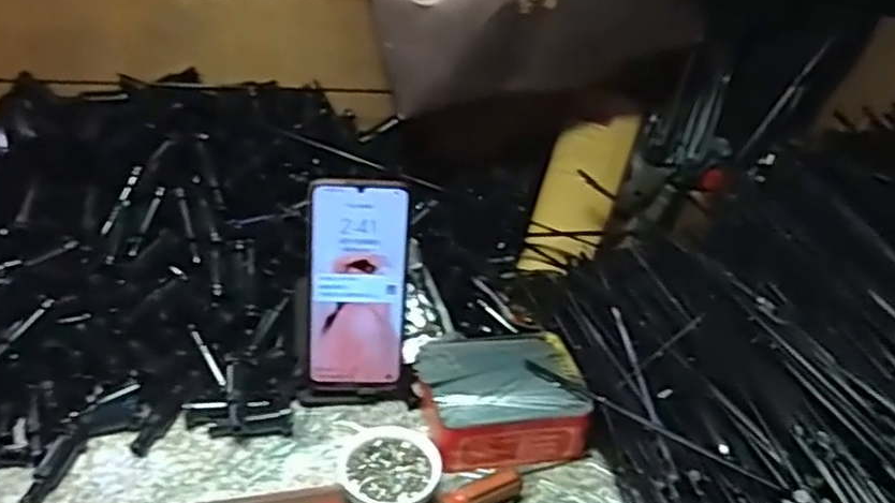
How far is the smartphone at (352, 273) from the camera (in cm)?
58.8
